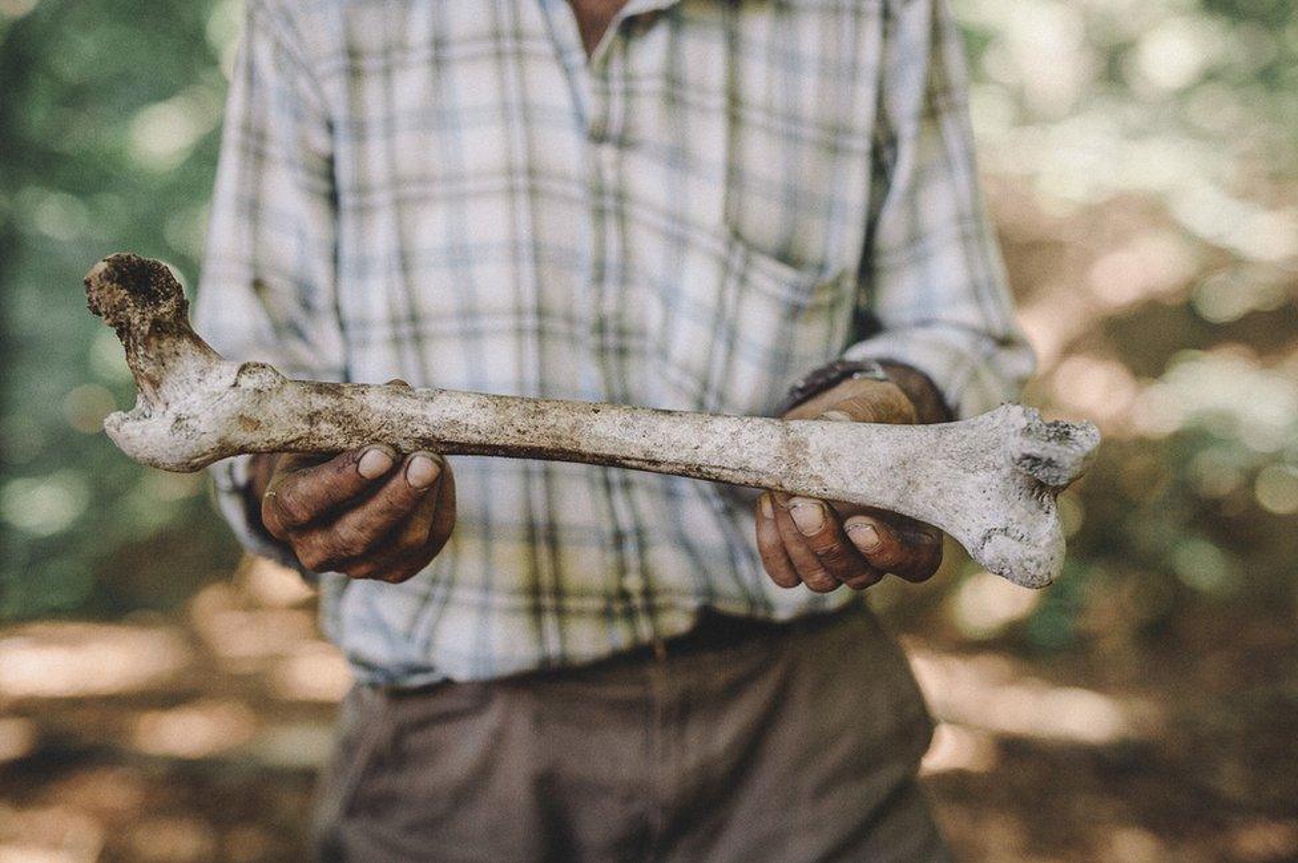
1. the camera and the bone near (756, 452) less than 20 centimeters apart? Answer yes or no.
no
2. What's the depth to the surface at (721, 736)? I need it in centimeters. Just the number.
69.8
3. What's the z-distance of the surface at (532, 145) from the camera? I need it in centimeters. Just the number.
67.9
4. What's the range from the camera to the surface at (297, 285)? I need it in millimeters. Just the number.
699
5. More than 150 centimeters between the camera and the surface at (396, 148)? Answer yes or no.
no
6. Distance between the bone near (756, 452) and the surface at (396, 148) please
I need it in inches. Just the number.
11.1
